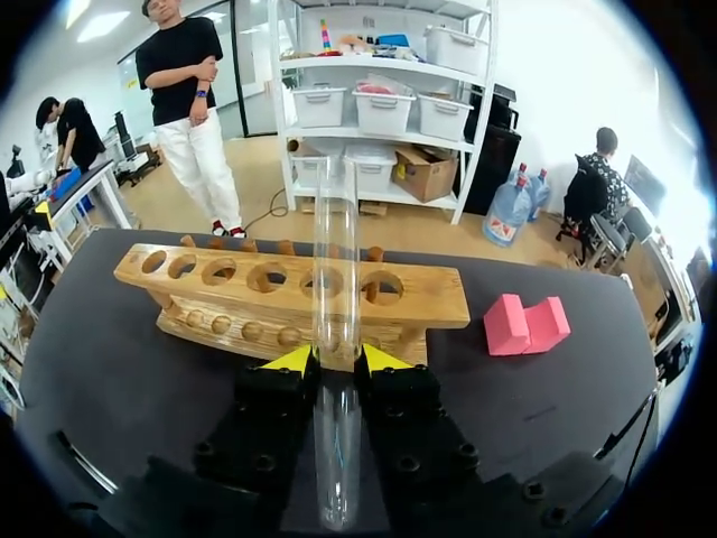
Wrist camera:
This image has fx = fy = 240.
Q1. What depth does the camera see the spot at pixel (278, 203) at?
A1. around 1.69 metres

Q2. Now find how far the spot at pixel (406, 200) is from the spot at pixel (484, 214).
A2. around 0.71 metres

Q3. How far away does the spot at pixel (482, 216) sit from the point where this was shot?
A3. around 1.59 metres

Q4. For this photo, is the spot at pixel (406, 200) or the spot at pixel (224, 110) closer to the camera?
A4. the spot at pixel (406, 200)

Q5. Camera-to-spot at pixel (378, 278) range?
A5. around 0.12 metres

Q6. Is the spot at pixel (484, 214) more distant from the camera than 3.9 metres? (Y/N)
A6. N

Q7. What is the distance between the spot at pixel (224, 110) and the spot at pixel (378, 278), measured point to point?
A7. around 3.85 metres

